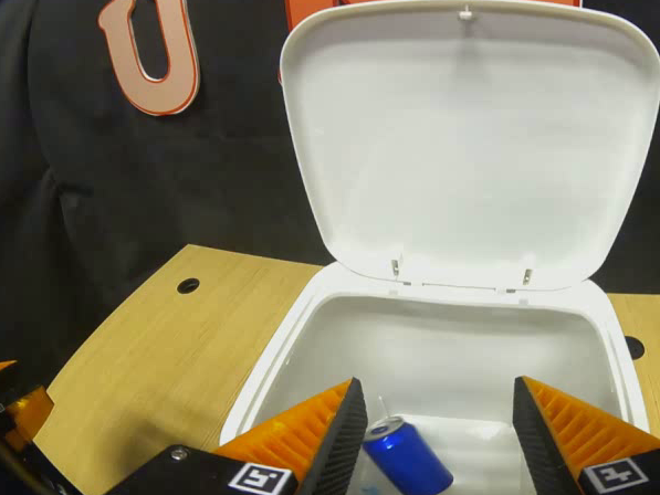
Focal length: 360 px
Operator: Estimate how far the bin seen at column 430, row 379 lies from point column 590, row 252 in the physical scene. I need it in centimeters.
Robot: ~19.4 centimeters.
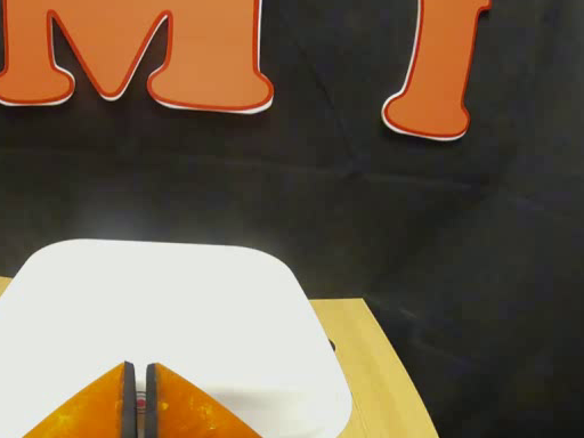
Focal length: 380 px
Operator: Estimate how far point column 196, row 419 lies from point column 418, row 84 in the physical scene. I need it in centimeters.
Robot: ~49.7 centimeters.
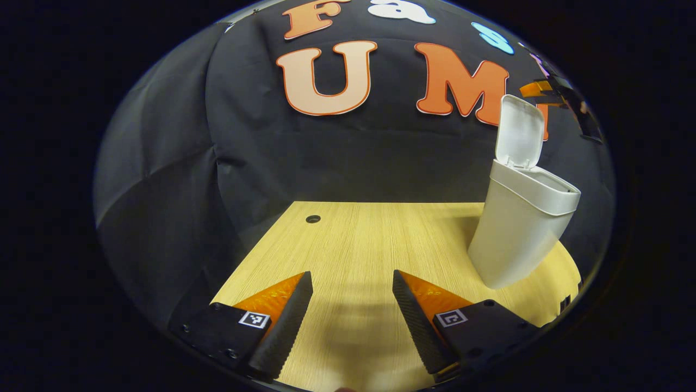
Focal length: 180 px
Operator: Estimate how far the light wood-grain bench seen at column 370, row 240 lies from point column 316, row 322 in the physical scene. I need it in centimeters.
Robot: ~27.1 centimeters.
